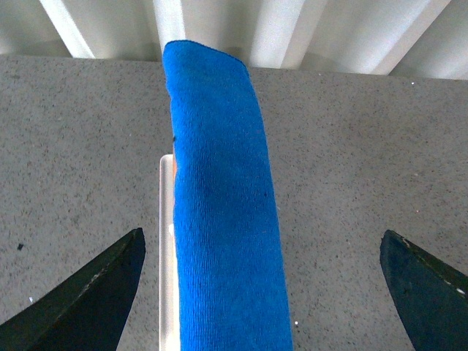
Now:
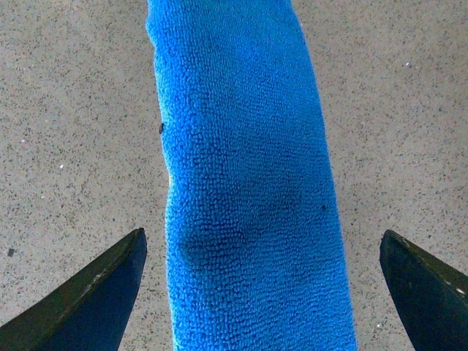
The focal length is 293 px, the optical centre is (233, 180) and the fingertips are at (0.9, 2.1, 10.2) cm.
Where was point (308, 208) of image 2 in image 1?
[256, 192]
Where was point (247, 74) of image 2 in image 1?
[222, 115]
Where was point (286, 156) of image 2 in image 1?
[243, 162]
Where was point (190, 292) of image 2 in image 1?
[188, 222]
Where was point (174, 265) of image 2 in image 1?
[179, 208]
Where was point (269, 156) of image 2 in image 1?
[233, 160]
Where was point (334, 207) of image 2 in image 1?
[272, 197]
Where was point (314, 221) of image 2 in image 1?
[259, 201]
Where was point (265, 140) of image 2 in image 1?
[231, 151]
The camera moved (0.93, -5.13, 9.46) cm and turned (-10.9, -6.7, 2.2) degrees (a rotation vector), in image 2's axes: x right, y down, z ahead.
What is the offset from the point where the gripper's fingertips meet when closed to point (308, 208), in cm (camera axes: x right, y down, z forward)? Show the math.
In image 1: (256, 192)
Lens distortion: small
Corrected for the turn = (256, 192) rotated by (10.9, 6.7, -2.2) degrees = (291, 134)
Shift in y = 134 - 208 = -74 px
Pixels from centre = 134 - 180 = -46 px
Depth = (focal length * move down - pixels from centre * move ahead) / shift = (293 * (-5.13) - (-46) * 9.46) / (-74) = (-1503.09 - (-435.16)) / (-74) = -1067.93 / (-74) = 14.4 cm
Right of the camera = (x - centre x) * depth / focal length = (308 - 233) * 14.4 / 293 = 3.7 cm
Down from the camera = (y - centre y) * depth / focal length = (208 - 180) * 14.4 / 293 = 1.4 cm
Offset = (right, down, depth) - fingertips = (3.7, 1.4, 14.4) - (0.9, 2.1, 10.2) = (2.8, -0.7, 4.2) cm
Between the fingers? no
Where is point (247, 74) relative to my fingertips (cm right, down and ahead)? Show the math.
In image 1: (222, 115)
Lens distortion: small
Corrected for the turn = (222, 115) rotated by (10.9, 6.7, -2.2) degrees = (253, 53)
Shift in y = 53 - 74 = -21 px
Pixels from centre = 53 - 180 = -127 px
Depth = (focal length * move down - pixels from centre * move ahead) / shift = (293 * (-5.13) - (-127) * 9.46) / (-21) = (-1503.09 - (-1201.42)) / (-21) = -301.67 / (-21) = 14.4 cm
Right of the camera = (x - centre x) * depth / focal length = (247 - 233) * 14.4 / 293 = 0.7 cm
Down from the camera = (y - centre y) * depth / focal length = (74 - 180) * 14.4 / 293 = -5.2 cm
Offset = (right, down, depth) - fingertips = (0.7, -5.2, 14.4) - (0.9, 2.1, 10.2) = (-0.2, -7.3, 4.2) cm
Between the fingers? no
